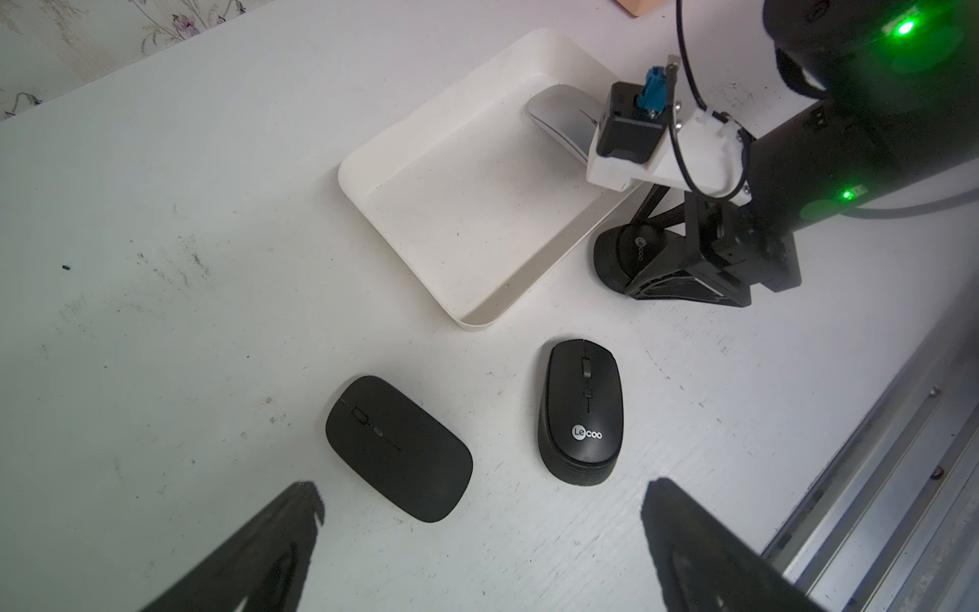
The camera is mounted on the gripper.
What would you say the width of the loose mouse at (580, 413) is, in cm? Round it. around 6 centimetres
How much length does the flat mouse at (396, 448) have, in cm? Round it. around 11 centimetres
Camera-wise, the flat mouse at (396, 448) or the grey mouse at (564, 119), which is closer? the flat mouse
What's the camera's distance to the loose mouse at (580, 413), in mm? around 243 millimetres
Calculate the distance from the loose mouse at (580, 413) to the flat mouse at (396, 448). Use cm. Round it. around 13 centimetres
